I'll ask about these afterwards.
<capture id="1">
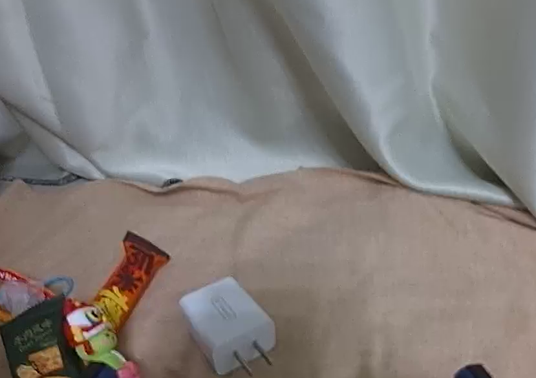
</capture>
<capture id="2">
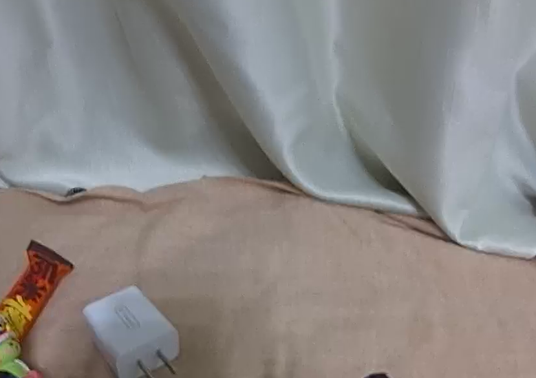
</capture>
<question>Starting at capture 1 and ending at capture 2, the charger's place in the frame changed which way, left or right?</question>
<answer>left</answer>
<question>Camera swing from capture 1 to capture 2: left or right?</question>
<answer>right</answer>
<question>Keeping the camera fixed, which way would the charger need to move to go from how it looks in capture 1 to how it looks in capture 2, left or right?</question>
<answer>left</answer>
